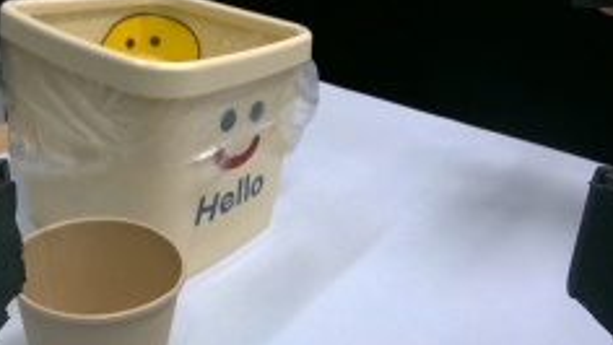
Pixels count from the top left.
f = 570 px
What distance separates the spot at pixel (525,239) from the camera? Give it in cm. Around 47.6 centimetres.
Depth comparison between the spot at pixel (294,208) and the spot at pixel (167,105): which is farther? The spot at pixel (294,208).
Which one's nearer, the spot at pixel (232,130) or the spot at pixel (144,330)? The spot at pixel (144,330).
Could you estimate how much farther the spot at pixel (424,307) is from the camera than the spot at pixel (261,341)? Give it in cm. Around 5.3 centimetres.
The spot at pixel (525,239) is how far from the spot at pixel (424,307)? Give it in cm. Around 14.4 centimetres.
